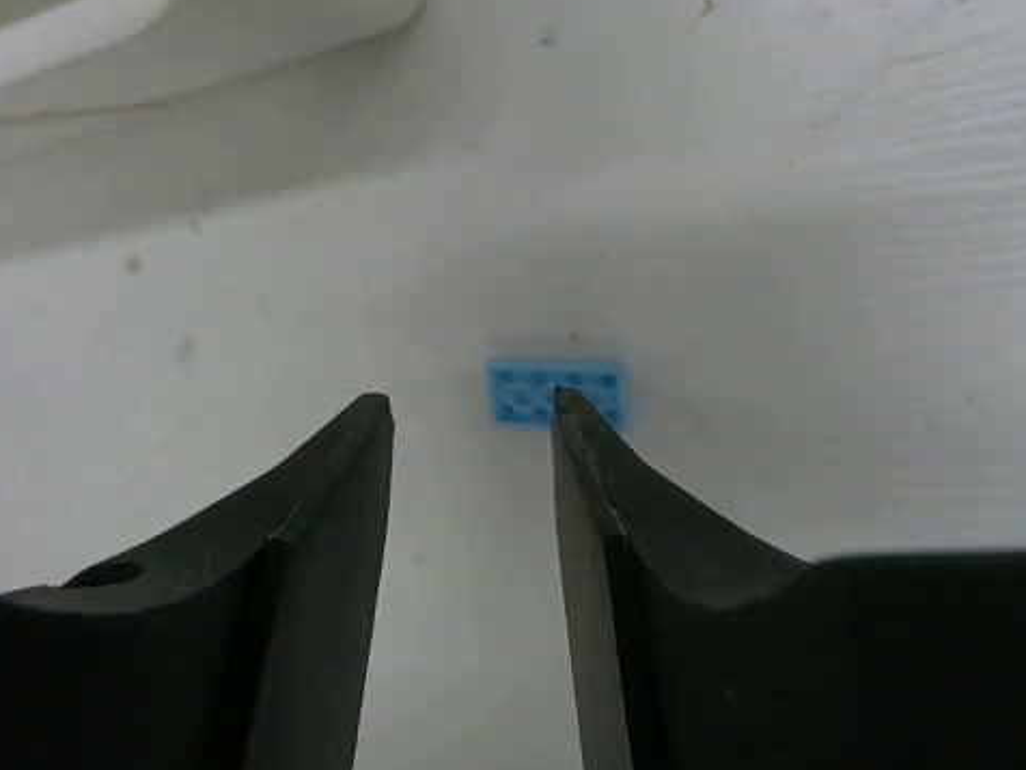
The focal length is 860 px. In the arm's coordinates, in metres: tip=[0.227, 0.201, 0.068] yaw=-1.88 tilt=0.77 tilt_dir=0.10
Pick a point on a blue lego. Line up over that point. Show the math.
Blue lego: at (522, 380)
Where the gripper would land: (553, 349)
Error right in the picture ≈ -0.007 m
Error up in the picture ≈ -0.007 m
Picture right, in the arm's axes = (cos(yaw), sin(yaw)) = (cos(-1.88), sin(-1.88)) = (-0.304, -0.953)
Picture up, in the arm's axes = (-sin(yaw), cos(yaw)) = (0.953, -0.304)
Move = error right × picture right + error up × picture up = -0.007 × (-0.304, -0.953) + (-0.007) × (0.953, -0.304) = (-0.005, 0.009) m
New position = tip + move = (0.227, 0.201) + (-0.005, 0.009) = (0.222, 0.210) m
Length of the move = √((-0.005)² + 0.009²) = 0.010 m
Lined up before the move (within 0.02 m)? 0.010 < 0.02, so yes
